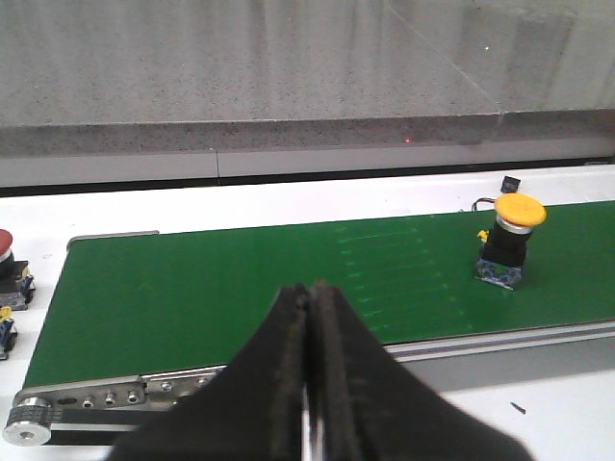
Prompt: What's the length of the vector from the surface at (312, 291) to the surface at (174, 85)?
Response: 589mm

Prompt: The surface at (174, 85) — depth?
Response: 639mm

Prompt: Estimate the distance that separates the surface at (199, 78) and the surface at (176, 402).
Response: 473mm

Prompt: Give me the direct distance from the surface at (283, 112) to the surface at (591, 280).
Response: 381mm

Prompt: Less than 650mm between the lens and the surface at (176, 402)?
Response: Yes

Prompt: is the surface at (199, 78) closer than 400mm to the camera
Response: No

Prompt: Say the depth of the surface at (283, 112).
Response: 592mm

Prompt: checking depth order, the surface at (231, 191) or the surface at (591, 280) nearer the camera?
Response: The surface at (591, 280)

